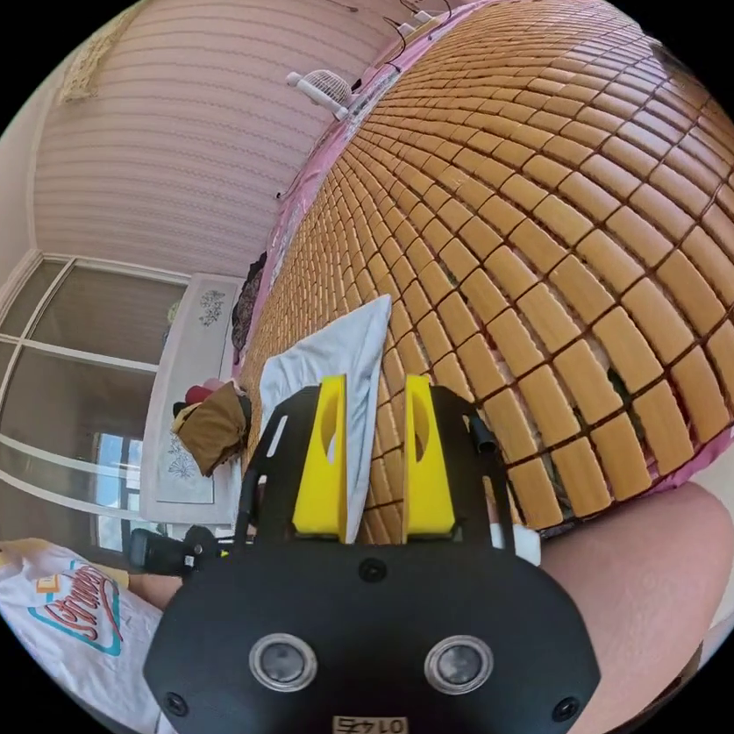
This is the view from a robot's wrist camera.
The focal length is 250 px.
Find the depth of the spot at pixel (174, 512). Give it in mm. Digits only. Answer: 908
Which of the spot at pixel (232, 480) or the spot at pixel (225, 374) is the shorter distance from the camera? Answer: spot at pixel (232, 480)
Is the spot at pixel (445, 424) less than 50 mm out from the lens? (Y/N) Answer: N
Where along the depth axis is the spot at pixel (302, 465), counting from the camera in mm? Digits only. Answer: 72
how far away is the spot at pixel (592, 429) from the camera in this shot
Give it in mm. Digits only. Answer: 82
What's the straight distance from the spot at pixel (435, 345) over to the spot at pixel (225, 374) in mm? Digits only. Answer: 1607
